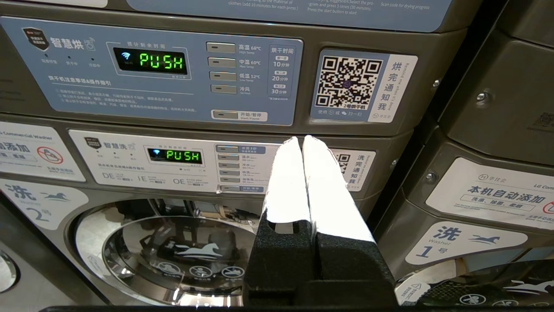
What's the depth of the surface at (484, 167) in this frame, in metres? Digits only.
0.366

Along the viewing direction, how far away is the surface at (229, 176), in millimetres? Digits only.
404

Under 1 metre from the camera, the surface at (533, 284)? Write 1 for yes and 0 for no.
1

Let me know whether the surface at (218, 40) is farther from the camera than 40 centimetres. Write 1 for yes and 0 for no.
0

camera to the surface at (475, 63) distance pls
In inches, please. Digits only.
12.5

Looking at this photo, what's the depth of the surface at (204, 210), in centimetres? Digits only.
49.3

